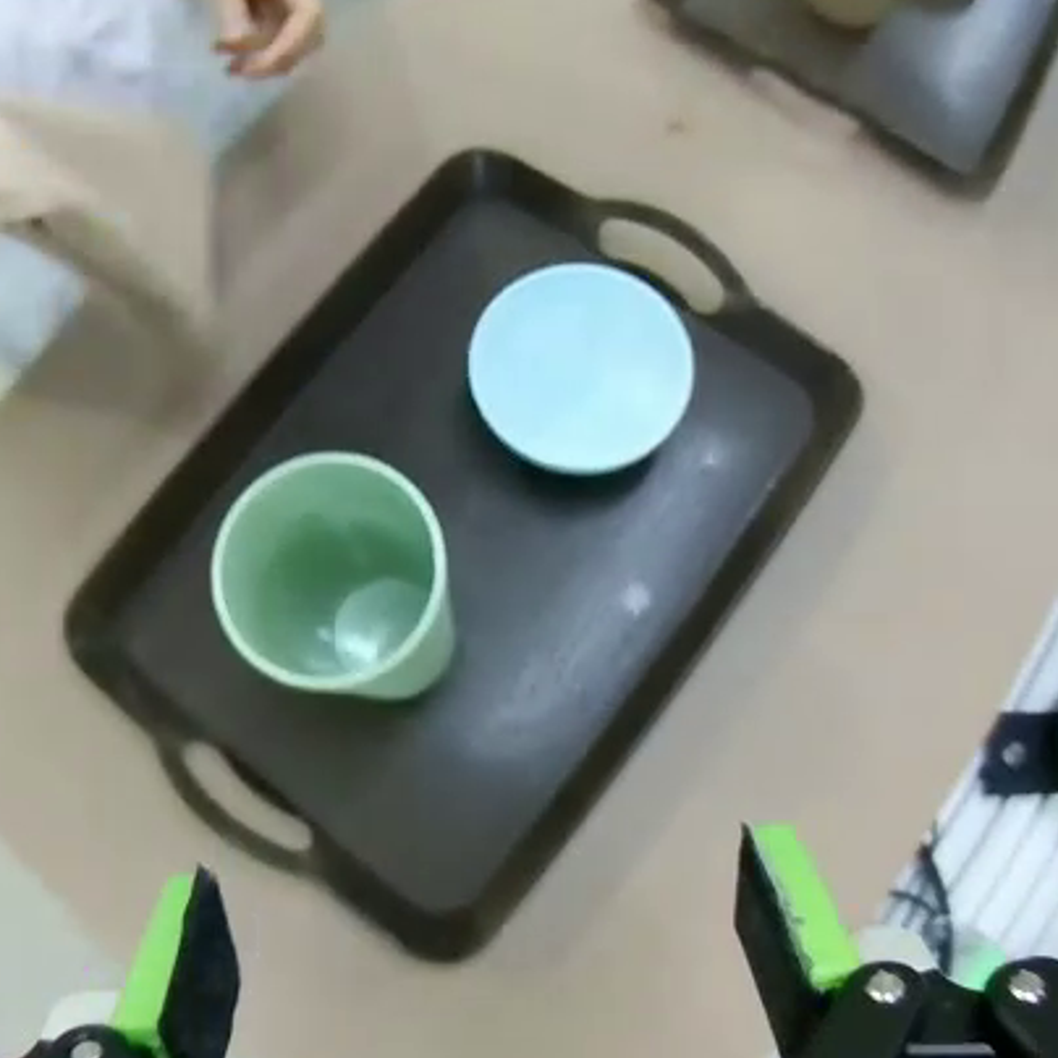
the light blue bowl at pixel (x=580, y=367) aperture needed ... 11.3 cm.
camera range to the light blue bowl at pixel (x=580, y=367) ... 47.1 cm.
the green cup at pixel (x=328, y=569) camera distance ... 46.0 cm.
